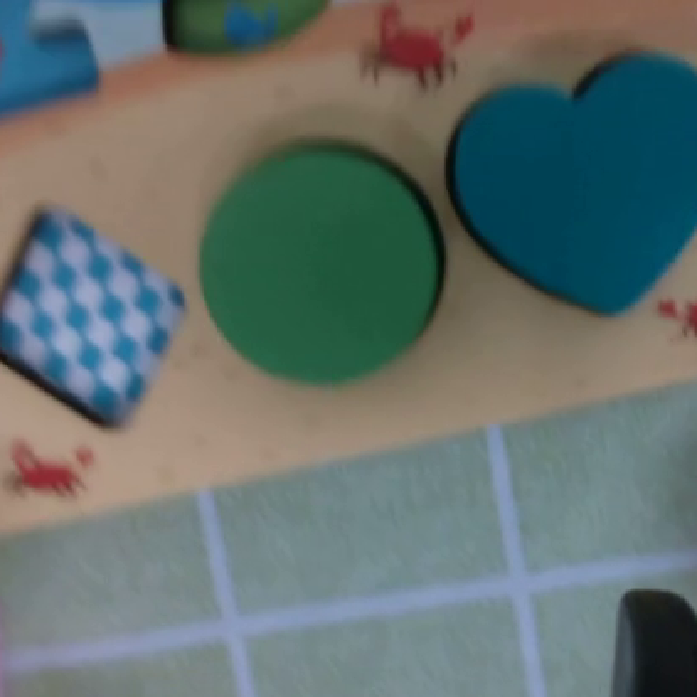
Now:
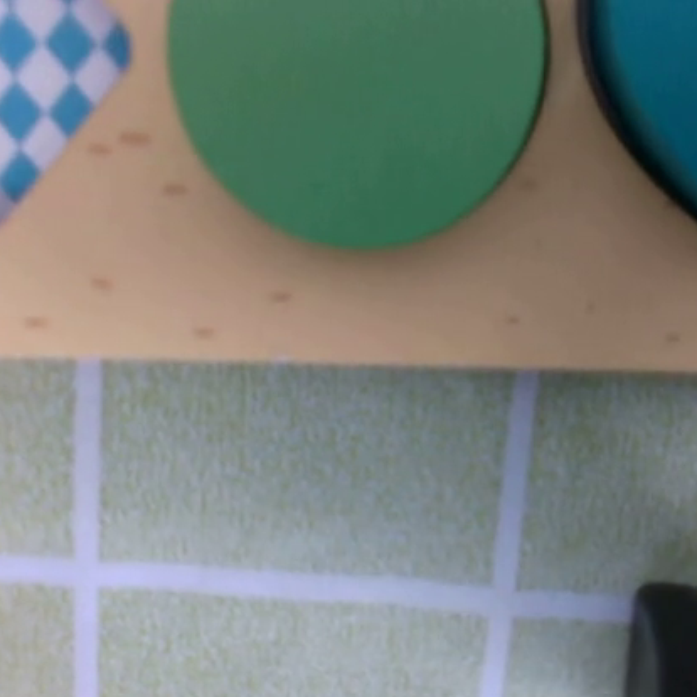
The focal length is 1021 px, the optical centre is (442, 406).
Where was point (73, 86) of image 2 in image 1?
[156, 327]
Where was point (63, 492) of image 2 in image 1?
[206, 578]
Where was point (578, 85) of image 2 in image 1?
[468, 240]
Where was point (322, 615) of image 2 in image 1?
[398, 622]
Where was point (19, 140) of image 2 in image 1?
[131, 366]
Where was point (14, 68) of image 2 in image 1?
[117, 323]
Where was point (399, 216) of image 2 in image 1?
[373, 355]
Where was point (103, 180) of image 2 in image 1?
[184, 376]
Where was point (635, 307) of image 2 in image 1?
[548, 369]
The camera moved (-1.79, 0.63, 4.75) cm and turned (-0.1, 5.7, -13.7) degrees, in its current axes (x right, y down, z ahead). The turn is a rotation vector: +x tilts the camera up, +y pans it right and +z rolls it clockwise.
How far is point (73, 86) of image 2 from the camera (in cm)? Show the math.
Match in image 1: (156, 327)
Lens distortion: small
Corrected for the turn = (156, 327) rotated by (0.1, -5.7, 13.7) degrees = (72, 243)
Shift in y = 243 - 86 = 157 px
Pixels from centre = 243 - 406 = -163 px
Depth = (focal length · move down - pixels from centre · move ahead) / shift = (1021 · 0.63 - (-163) · 4.75) / 157 = (643.23 - (-774.25)) / 157 = 1417.48 / 157 = 9.0 cm
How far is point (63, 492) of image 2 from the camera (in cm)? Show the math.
Match in image 1: (206, 578)
Lens distortion: small
Corrected for the turn = (206, 578) rotated by (0.1, -5.7, 13.7) degrees = (62, 506)
Shift in y = 506 - 492 = 14 px
Pixels from centre = 506 - 406 = 100 px
Depth = (focal length · move down - pixels from centre · move ahead) / shift = (1021 · 0.63 - 100 · 4.75) / 14 = (643.23 - 475) / 14 = 168.23 / 14 = 12.0 cm
